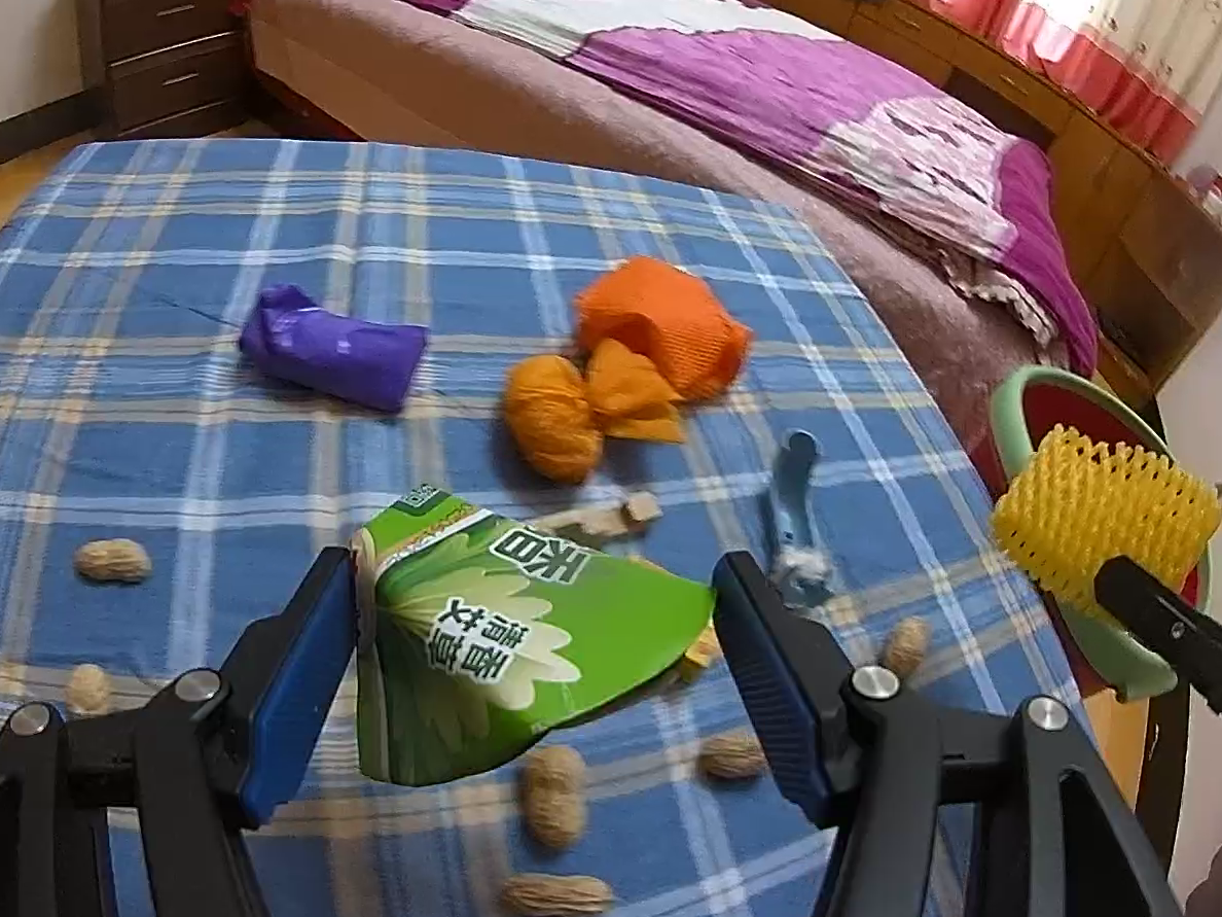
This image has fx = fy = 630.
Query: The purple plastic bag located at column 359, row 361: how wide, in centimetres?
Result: Roughly 3 centimetres
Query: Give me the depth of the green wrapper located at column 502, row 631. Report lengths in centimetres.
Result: Roughly 10 centimetres
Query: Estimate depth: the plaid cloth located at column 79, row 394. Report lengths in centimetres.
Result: Roughly 21 centimetres
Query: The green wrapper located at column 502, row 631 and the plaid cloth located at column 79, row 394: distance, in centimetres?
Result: Roughly 22 centimetres
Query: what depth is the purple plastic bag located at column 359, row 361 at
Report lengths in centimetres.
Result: Roughly 24 centimetres
